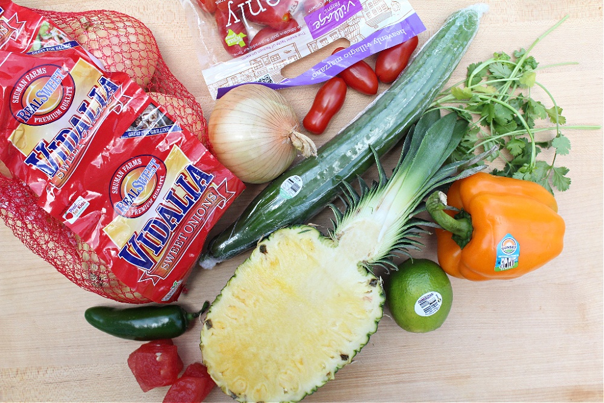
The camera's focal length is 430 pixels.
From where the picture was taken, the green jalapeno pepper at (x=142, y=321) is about 39.0 cm away.
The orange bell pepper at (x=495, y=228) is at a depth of 33.9 cm.
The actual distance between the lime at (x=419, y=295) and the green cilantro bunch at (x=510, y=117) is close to 17.4 cm.
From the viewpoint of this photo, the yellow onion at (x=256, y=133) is 34.9 cm away.
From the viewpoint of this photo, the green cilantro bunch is 37.6 cm away.
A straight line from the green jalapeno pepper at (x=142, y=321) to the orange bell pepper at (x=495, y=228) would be 31.3 cm long.
